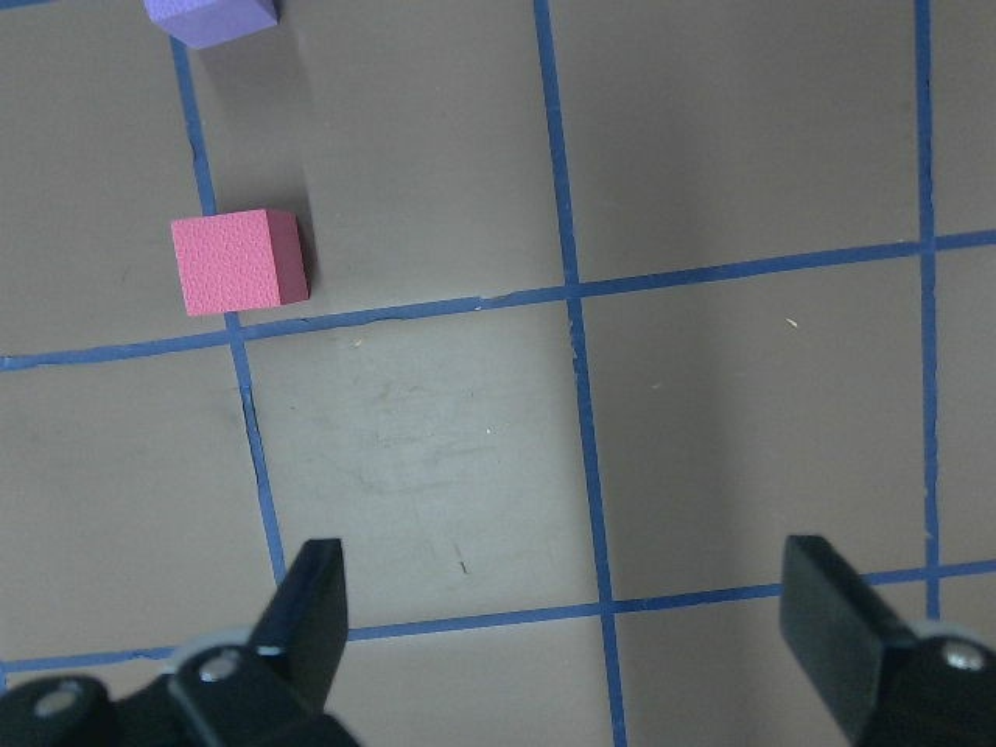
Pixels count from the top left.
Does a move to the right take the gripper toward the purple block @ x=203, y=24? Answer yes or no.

No.

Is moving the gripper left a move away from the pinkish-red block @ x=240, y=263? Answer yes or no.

No.

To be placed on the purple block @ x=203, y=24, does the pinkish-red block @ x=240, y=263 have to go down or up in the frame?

Up.

